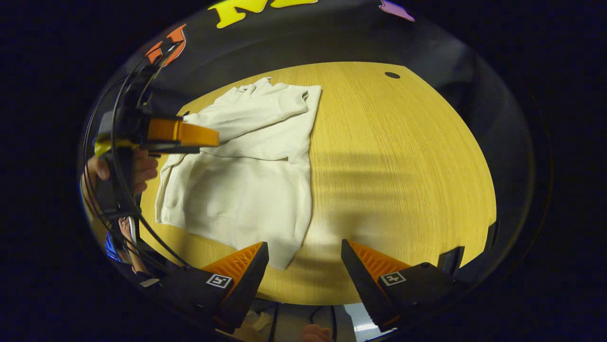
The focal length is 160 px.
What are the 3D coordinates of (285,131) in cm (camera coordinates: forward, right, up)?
(27.9, -3.7, 9.4)

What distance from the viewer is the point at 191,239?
0.227m

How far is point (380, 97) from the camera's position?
30.1 cm

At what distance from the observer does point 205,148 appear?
0.305m

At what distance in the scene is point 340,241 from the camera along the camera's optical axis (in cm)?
19.2

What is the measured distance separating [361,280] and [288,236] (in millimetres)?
138

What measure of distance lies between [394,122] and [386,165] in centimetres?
12.2

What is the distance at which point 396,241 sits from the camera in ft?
0.565

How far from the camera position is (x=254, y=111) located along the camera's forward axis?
13.18 inches

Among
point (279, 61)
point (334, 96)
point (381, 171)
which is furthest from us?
point (279, 61)

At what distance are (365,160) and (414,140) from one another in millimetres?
121

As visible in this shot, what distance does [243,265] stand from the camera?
0.092 meters

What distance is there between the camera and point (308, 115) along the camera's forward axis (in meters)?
0.289

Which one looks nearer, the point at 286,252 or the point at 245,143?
the point at 286,252

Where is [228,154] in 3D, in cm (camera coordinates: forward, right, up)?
(28.5, -16.0, 4.9)

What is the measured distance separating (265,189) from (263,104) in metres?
0.260

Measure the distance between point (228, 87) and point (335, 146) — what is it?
58.5 centimetres

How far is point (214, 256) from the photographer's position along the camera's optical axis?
0.207 meters

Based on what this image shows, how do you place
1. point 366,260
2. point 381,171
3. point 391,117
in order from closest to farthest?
point 366,260 < point 381,171 < point 391,117

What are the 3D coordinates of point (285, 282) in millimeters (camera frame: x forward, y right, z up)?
(175, -30, -185)

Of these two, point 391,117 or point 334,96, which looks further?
point 334,96

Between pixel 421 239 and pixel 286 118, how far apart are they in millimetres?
359

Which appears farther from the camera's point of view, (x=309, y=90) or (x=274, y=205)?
(x=309, y=90)
